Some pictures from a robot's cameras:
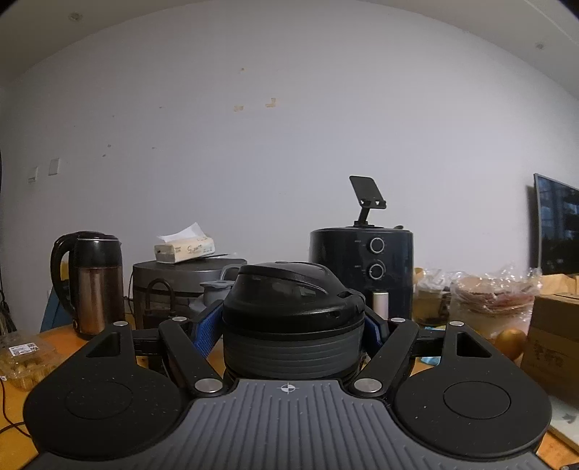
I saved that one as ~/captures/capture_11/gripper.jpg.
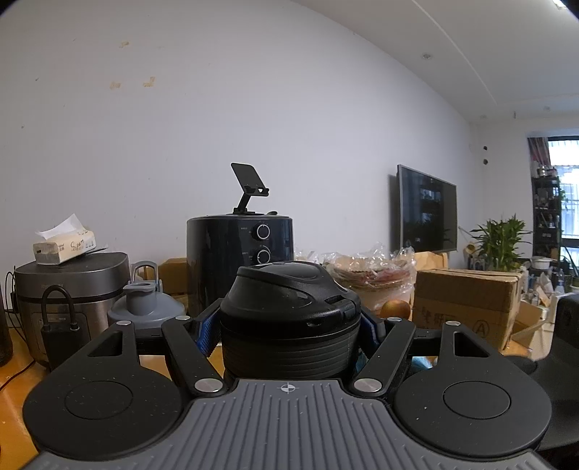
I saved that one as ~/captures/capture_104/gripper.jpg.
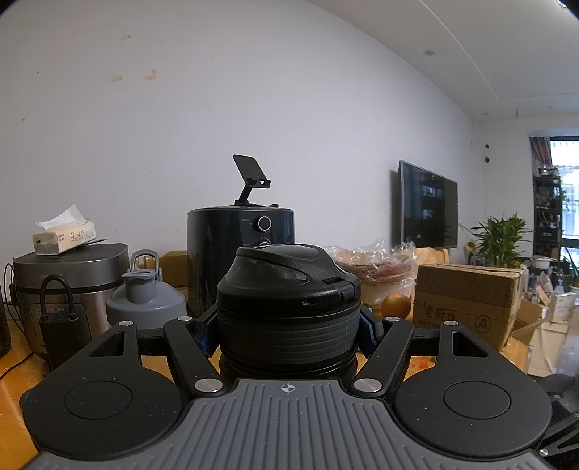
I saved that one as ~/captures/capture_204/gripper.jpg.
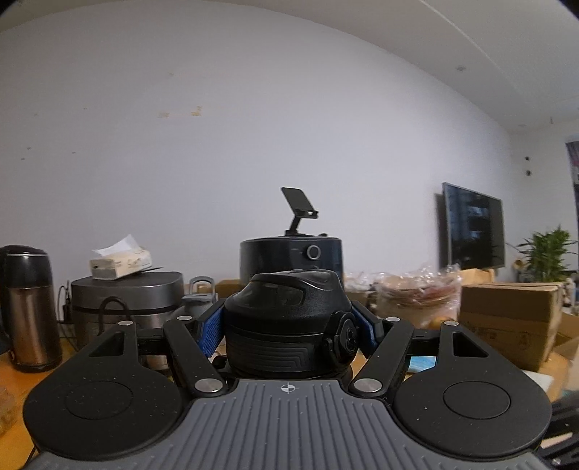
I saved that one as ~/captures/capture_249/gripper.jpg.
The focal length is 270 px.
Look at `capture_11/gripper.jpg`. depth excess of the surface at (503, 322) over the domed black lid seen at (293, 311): 13.9 inches
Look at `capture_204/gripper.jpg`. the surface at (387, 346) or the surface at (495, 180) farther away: The surface at (495, 180)
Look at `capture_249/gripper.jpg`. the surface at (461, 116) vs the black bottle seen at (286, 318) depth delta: 63.1 inches
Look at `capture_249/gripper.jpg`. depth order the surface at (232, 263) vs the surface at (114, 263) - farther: The surface at (232, 263)
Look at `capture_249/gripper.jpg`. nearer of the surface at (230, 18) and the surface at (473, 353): The surface at (473, 353)
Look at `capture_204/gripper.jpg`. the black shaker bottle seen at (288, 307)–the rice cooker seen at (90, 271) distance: 15.9 inches
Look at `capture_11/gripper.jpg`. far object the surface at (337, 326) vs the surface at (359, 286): The surface at (359, 286)
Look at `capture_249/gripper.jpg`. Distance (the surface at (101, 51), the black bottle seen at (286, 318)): 55.9 inches
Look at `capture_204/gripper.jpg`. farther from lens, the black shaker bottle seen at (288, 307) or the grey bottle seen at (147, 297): The grey bottle
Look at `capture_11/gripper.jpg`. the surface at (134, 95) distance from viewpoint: 39.4 inches
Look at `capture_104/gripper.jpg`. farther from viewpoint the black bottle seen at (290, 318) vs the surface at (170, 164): The surface at (170, 164)
